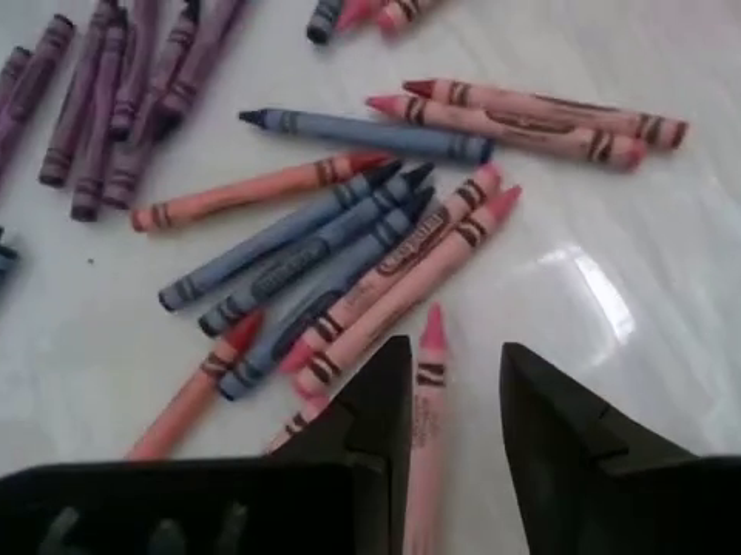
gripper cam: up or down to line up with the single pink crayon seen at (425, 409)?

down

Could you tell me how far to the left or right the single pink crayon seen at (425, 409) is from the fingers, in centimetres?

left by 0.7 centimetres

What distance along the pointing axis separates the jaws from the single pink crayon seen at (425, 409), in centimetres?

2.4 centimetres

